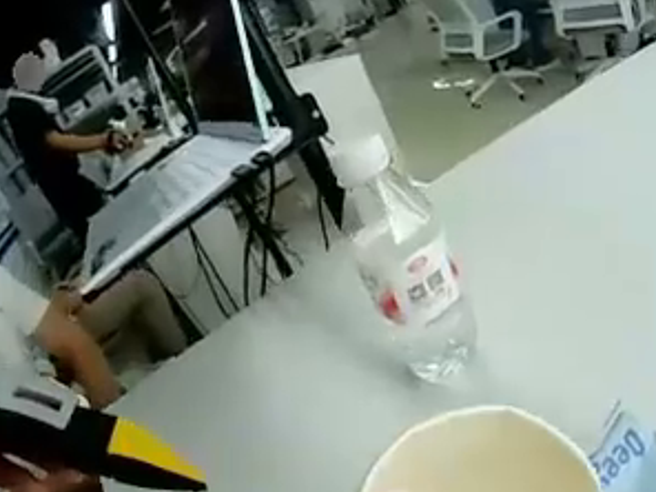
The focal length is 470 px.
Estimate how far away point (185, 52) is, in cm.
61.6
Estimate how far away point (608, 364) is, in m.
0.266
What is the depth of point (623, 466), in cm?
19.6
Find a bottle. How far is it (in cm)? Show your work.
Location: (408, 271)
Edges: (362, 274), (445, 242)
Span in pixels = √((445 - 362)² + (274 - 242)²) = 89 px
True span ≈ 5.1 cm
Distance = focal length · true span / span in pixels = 470 · 5.1 / 89 = 26.9 cm
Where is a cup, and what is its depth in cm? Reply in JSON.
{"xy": [486, 466], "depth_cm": 11.5}
